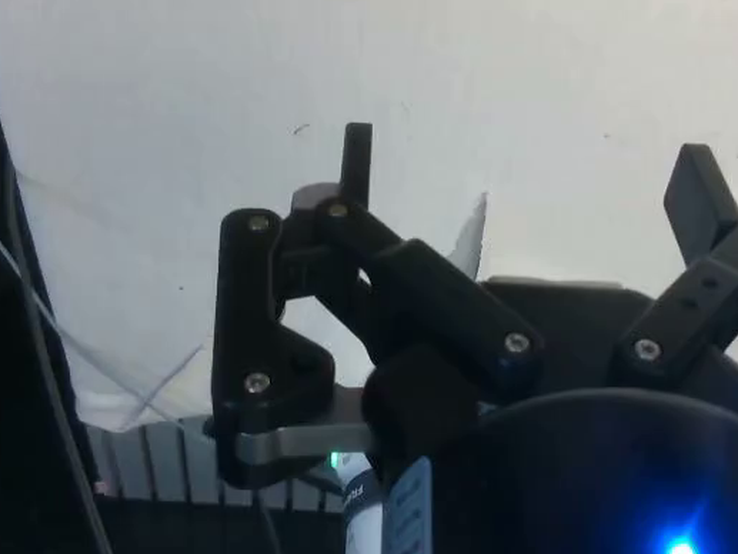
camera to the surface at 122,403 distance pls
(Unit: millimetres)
Approximately 899 mm
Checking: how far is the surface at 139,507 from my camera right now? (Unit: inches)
Approximately 41.5 in
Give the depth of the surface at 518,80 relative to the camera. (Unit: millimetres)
Approximately 603 mm
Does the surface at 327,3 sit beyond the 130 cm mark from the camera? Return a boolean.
False
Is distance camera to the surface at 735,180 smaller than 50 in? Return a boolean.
True
